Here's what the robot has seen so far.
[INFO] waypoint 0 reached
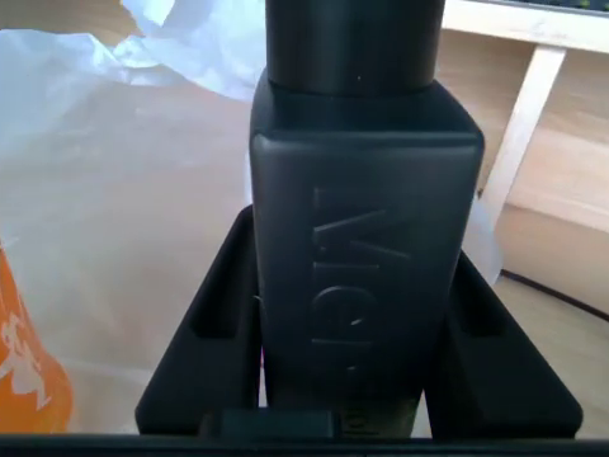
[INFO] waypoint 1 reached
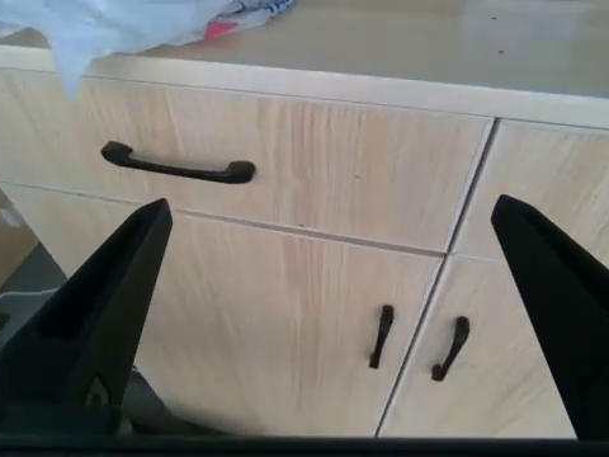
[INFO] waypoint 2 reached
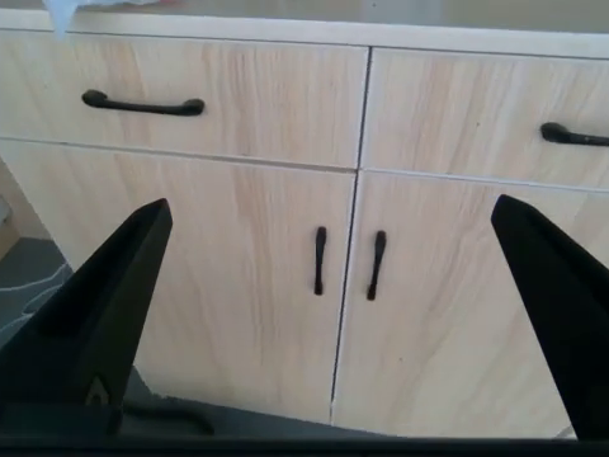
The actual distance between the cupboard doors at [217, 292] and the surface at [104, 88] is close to 31 cm.
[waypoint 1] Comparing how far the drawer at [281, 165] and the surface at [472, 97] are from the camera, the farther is the drawer at [281, 165].
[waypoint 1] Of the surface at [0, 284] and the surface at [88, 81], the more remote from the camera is the surface at [0, 284].
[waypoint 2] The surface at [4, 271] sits 125 cm from the camera.
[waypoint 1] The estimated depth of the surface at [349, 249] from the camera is 30 cm.
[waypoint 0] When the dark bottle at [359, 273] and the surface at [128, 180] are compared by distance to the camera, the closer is the dark bottle at [359, 273].
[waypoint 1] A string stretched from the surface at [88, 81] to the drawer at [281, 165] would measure 12 cm.
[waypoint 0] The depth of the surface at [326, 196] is 6 cm.
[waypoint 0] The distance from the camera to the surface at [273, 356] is 8 cm.
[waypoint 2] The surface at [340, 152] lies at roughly 37 cm from the camera.
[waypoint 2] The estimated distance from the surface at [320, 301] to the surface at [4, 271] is 115 cm.
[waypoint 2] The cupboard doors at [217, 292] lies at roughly 58 cm from the camera.
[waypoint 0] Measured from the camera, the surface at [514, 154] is 32 cm away.
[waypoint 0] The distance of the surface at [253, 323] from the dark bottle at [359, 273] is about 3 cm.
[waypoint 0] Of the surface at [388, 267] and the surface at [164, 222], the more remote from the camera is the surface at [164, 222].
